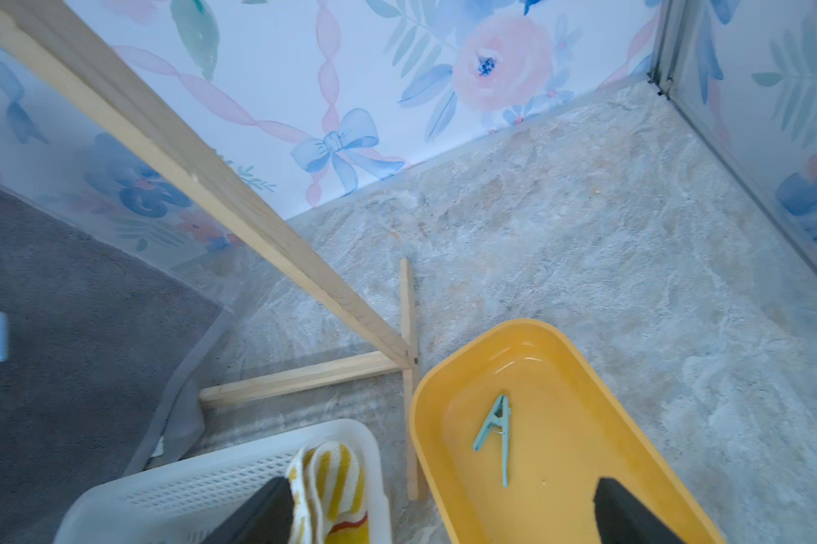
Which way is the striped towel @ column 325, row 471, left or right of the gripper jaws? That's left.
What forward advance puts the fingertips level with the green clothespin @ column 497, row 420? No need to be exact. Something like 196 millimeters.
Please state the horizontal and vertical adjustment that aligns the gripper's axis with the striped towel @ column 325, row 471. Go 96 millimeters to the left and 139 millimeters down.
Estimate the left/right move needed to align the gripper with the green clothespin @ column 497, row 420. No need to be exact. My estimate is 48 millimeters to the right.
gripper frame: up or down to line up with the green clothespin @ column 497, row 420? Move down.
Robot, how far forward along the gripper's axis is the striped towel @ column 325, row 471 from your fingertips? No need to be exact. It's 117 millimeters.
